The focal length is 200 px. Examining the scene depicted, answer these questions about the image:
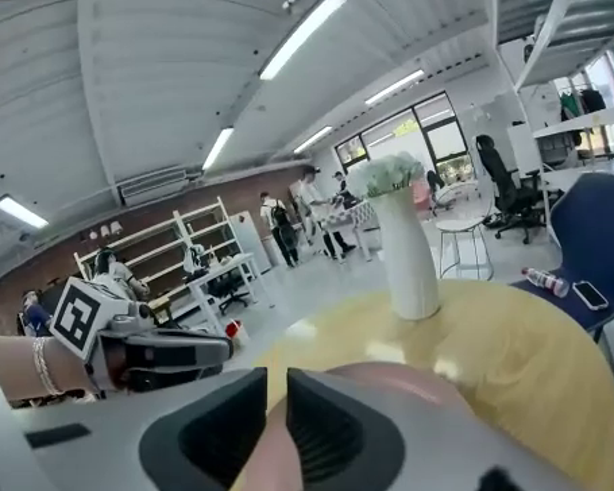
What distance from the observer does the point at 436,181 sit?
4.026 meters

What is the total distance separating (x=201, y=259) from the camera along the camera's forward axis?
8.279 feet

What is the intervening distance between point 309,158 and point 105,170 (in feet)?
15.233

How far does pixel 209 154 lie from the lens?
10.021ft

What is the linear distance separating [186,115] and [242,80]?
2.926ft

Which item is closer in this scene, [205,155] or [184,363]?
[184,363]

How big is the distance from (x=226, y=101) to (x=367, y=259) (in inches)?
120.60

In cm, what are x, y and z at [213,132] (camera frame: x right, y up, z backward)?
(-152.3, 198.4, -307.4)

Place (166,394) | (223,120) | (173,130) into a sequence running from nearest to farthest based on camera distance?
(166,394) < (173,130) < (223,120)

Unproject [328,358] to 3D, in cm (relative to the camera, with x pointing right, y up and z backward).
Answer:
(4.5, -20.4, -34.1)

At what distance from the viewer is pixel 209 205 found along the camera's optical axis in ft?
14.053

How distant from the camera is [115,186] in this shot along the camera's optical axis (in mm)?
2453

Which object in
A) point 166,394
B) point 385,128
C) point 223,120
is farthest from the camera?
point 385,128

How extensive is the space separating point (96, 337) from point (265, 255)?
4592 mm

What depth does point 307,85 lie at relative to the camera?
113.70 inches

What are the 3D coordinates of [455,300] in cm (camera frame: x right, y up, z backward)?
(29.9, -10.0, -36.1)

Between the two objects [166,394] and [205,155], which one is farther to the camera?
[205,155]

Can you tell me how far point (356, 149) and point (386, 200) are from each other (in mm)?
5588

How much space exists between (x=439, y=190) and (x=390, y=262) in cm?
471.0

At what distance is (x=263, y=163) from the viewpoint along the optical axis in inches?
197.31

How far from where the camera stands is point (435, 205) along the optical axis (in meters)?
4.127

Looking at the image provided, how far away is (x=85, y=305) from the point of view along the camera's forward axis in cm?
11.6

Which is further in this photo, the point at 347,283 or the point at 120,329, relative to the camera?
the point at 347,283
